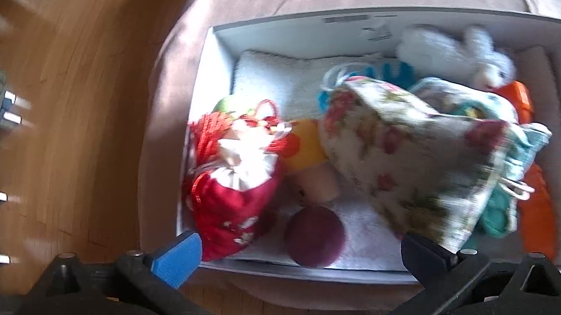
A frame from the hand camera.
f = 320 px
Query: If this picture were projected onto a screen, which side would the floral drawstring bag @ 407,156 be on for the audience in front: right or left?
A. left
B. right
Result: B. right
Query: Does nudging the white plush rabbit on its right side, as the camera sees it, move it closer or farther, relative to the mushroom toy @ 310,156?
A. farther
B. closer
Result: B. closer
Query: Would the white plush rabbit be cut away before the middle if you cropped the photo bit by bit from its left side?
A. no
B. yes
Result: A. no
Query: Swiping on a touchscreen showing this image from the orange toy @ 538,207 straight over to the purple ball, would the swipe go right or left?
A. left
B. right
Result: A. left
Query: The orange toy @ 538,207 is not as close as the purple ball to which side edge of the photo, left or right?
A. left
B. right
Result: A. left
